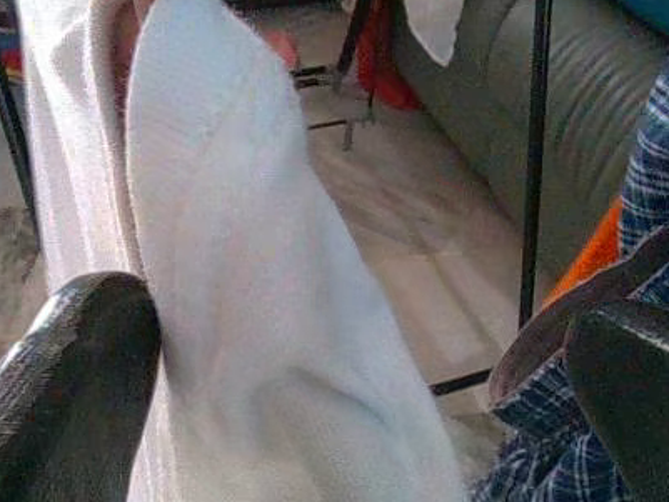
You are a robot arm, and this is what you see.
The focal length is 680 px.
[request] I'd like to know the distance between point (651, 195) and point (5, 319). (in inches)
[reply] 35.2 inches
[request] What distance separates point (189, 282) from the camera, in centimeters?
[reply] 8.5 centimeters
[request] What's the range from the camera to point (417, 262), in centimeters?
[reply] 106.6 centimeters
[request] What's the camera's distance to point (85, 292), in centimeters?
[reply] 8.1 centimeters
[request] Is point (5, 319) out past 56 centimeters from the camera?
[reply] yes
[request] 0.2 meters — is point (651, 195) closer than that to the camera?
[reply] no
